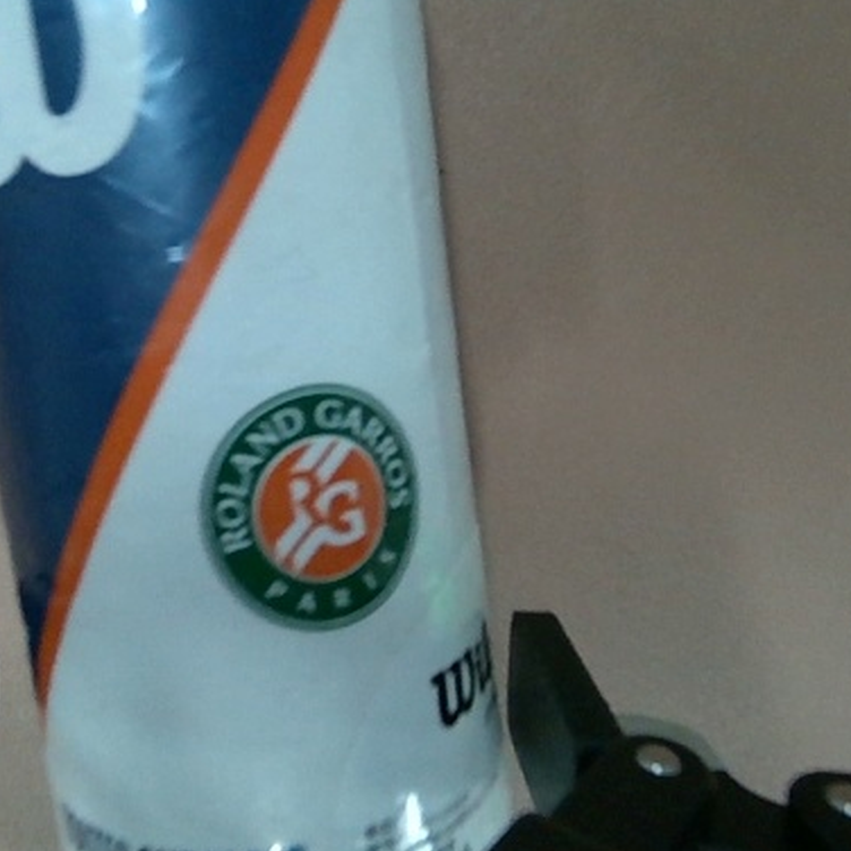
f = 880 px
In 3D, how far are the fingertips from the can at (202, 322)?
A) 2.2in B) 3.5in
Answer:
B) 3.5in
